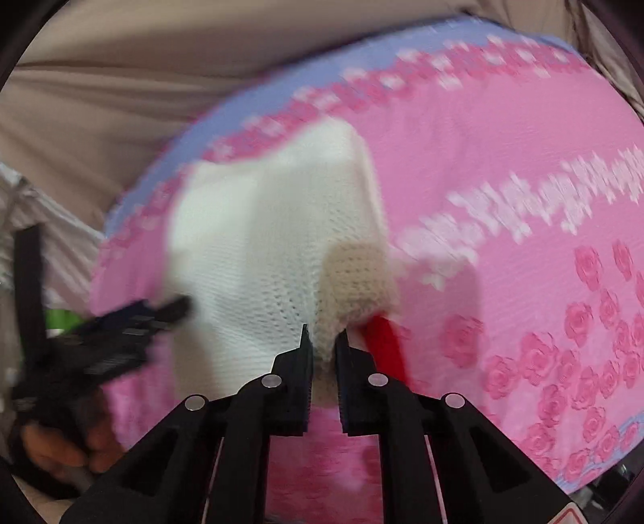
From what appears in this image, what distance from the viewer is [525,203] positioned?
161 millimetres

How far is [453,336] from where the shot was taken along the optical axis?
0.163m

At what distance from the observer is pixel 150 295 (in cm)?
33.2

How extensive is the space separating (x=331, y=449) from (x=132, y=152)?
2.907 ft

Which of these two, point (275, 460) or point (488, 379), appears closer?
point (488, 379)

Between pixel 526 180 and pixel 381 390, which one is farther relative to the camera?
pixel 526 180

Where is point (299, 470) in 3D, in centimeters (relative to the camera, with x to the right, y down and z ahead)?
(-2.2, 18.1, 17.2)

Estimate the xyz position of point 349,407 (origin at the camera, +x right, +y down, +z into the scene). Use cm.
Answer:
(0.8, 4.3, 7.0)

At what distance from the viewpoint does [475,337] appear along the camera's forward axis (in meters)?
0.156

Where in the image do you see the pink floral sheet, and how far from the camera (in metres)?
(503,282), 0.157 metres

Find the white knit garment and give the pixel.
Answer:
(262, 242)

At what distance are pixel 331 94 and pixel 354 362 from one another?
0.370 m

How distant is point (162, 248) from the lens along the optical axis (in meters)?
0.355

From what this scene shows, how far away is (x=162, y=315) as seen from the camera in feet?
0.517

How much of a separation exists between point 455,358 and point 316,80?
439 mm

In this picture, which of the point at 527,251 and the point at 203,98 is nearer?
the point at 527,251

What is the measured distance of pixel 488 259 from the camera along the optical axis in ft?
0.545

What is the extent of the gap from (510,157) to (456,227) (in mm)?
108

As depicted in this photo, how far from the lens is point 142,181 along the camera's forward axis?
0.531 m
